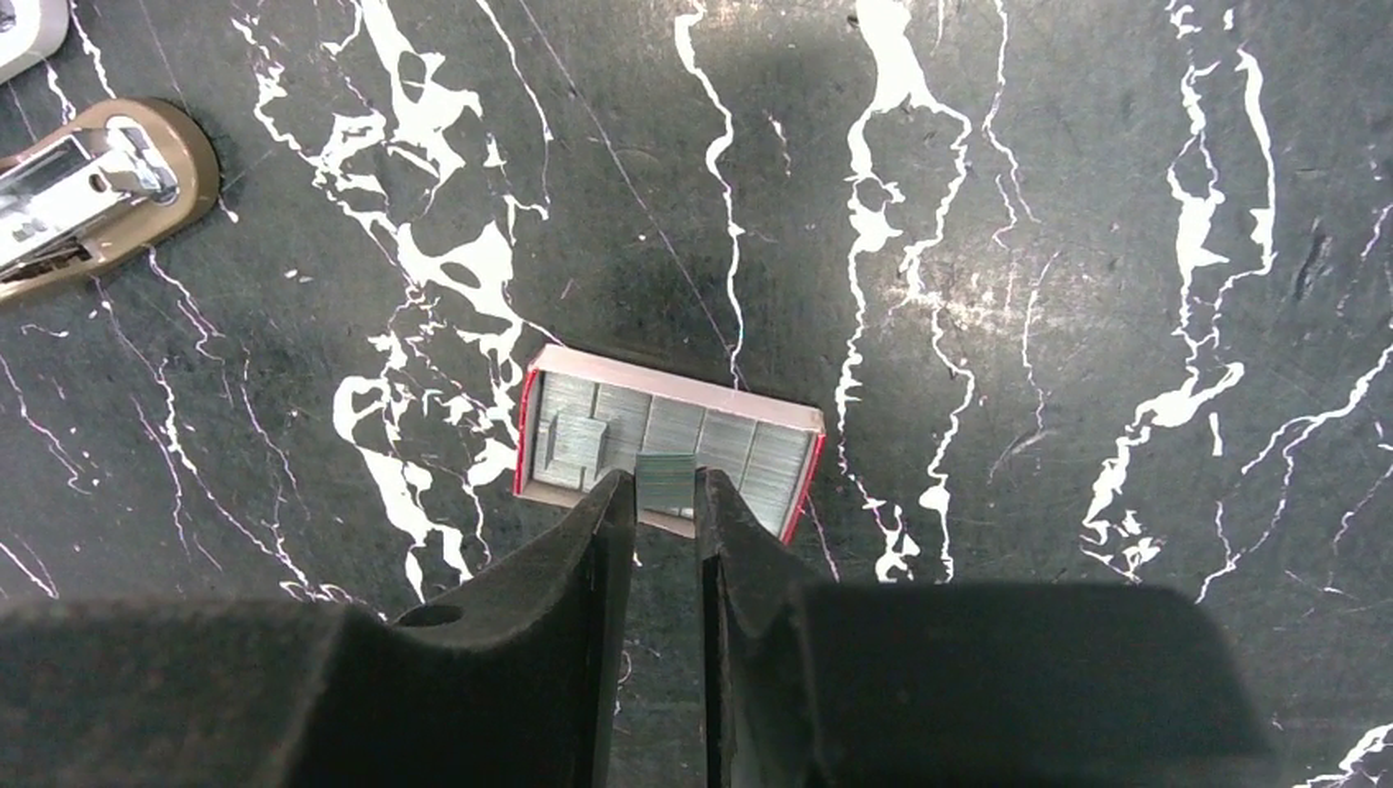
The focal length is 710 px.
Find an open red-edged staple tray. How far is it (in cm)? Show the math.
Position in the image: (723, 444)
Edges: (521, 416), (806, 485)
Apparent size = √((806 − 521)² + (485 − 416)²) = 293 px
Real size ≈ 7.0 cm
Distance from the camera = focal length × real size / apparent size = 710 × 7.0 / 293 = 17.0 cm
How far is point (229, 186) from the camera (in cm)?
16.4
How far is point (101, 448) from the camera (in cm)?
20.0
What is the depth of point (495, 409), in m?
0.180
